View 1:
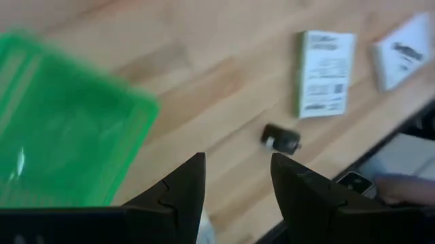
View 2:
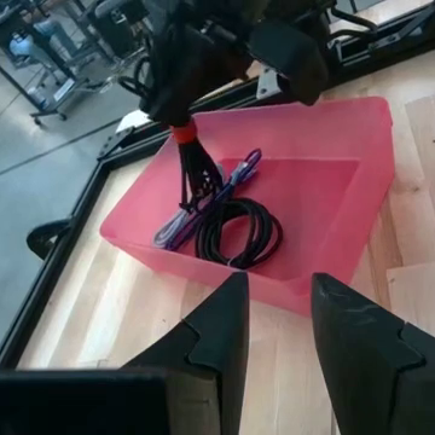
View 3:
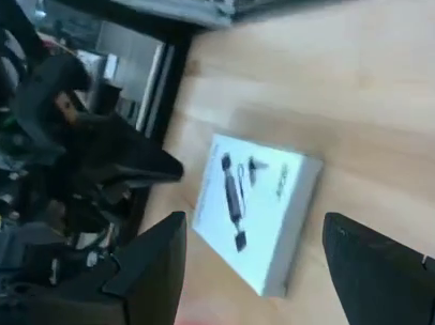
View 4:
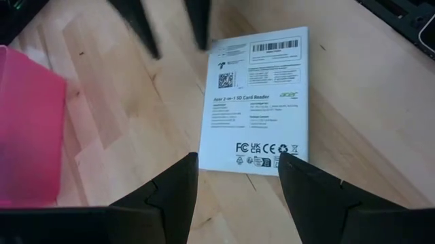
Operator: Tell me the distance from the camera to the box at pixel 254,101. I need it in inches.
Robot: approx. 6.6 inches
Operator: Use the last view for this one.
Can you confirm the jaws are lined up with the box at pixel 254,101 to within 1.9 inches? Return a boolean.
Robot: true
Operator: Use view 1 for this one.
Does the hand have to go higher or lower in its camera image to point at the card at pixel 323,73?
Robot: up
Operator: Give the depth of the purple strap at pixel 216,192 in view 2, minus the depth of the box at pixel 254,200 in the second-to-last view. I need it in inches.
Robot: 8.0 inches
